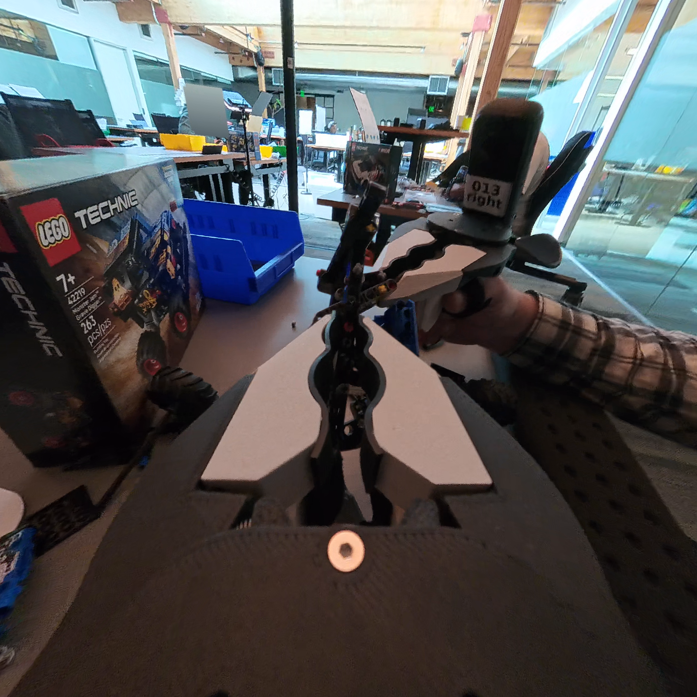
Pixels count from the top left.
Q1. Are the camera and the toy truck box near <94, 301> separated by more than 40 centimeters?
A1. No.

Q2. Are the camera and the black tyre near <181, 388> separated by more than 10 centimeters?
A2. Yes.

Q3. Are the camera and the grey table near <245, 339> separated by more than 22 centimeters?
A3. Yes.

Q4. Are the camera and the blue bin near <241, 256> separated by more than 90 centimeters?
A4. No.

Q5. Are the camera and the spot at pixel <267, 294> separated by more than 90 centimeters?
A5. No.

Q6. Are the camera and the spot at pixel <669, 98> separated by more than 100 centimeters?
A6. Yes.

